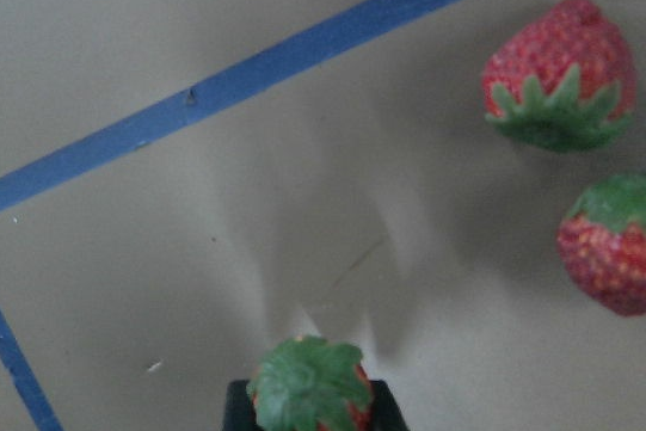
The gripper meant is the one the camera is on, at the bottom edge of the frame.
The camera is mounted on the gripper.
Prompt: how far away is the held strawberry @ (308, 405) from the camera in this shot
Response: Somewhere near 5.0in.

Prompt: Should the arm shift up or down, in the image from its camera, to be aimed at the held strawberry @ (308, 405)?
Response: Shift up, then it points at the held strawberry @ (308, 405).

